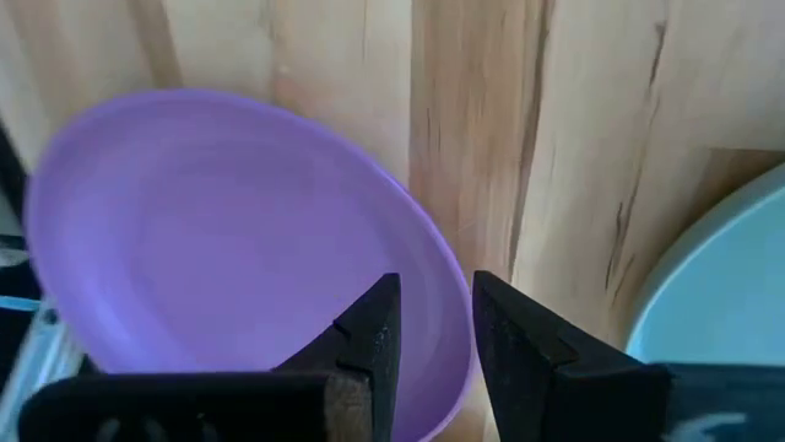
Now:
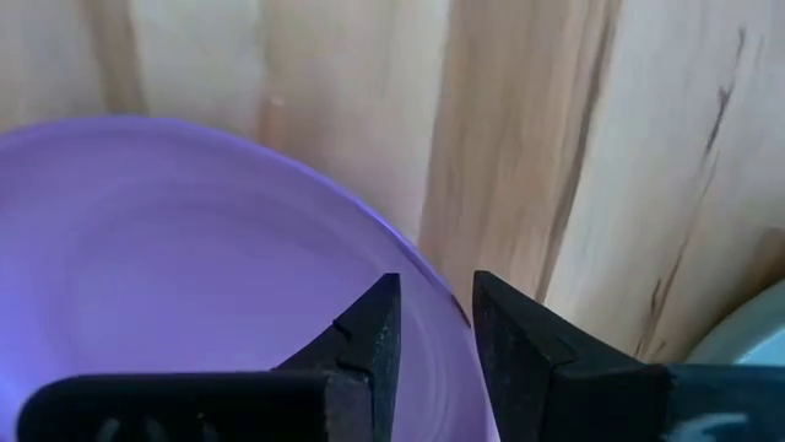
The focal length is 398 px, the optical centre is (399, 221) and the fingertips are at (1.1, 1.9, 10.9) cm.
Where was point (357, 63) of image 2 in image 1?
[343, 33]
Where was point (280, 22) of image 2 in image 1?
[284, 8]
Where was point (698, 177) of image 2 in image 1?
[646, 106]
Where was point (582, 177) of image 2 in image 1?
[541, 110]
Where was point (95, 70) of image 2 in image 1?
[141, 54]
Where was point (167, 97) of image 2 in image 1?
[197, 70]
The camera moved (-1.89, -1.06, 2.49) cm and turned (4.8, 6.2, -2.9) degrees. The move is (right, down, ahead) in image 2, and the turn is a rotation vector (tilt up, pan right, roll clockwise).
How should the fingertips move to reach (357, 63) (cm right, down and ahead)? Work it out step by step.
Match in image 1: (343, 33)
Lens distortion: small
Corrected for the turn = (343, 33) rotated by (-4.8, -6.2, 2.9) degrees = (310, 66)
Shift in x = 310 - 357 = -47 px
Pixels from centre = 310 - 399 = -89 px
Depth = (focal length * move right - pixels from centre * move ahead) / shift = (398 * (-1.89) - (-89) * 2.49) / (-47) = (-752.22 - (-221.61)) / (-47) = -530.61 / (-47) = 11.3 cm
Right of the camera = (x - centre x) * depth / focal length = (357 - 399) * 11.3 / 398 = -1.2 cm
Down from the camera = (y - centre y) * depth / focal length = (63 - 221) * 11.3 / 398 = -4.5 cm
Offset = (right, down, depth) - fingertips = (-1.2, -4.5, 11.3) - (1.1, 1.9, 10.9) = (-2.3, -6.4, 0.4) cm
Would closing now pinch that exact spot? no
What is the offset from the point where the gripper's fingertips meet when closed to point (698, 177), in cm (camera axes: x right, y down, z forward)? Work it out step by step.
Match in image 1: (646, 106)
Lens distortion: small
Corrected for the turn = (646, 106) rotated by (-4.8, -6.2, 2.9) degrees = (590, 157)
Shift in x = 590 - 698 = -108 px
Pixels from centre = 590 - 399 = 191 px
Depth = (focal length * move right - pixels from centre * move ahead) / shift = (398 * (-1.89) - 191 * 2.49) / (-108) = (-752.22 - 475.59) / (-108) = -1227.81 / (-108) = 11.4 cm
Right of the camera = (x - centre x) * depth / focal length = (698 - 399) * 11.4 / 398 = 8.6 cm
Down from the camera = (y - centre y) * depth / focal length = (177 - 221) * 11.4 / 398 = -1.3 cm
Offset = (right, down, depth) - fingertips = (8.6, -1.3, 11.4) - (1.1, 1.9, 10.9) = (7.5, -3.2, 0.5) cm
Would closing now pinch that exact spot? no
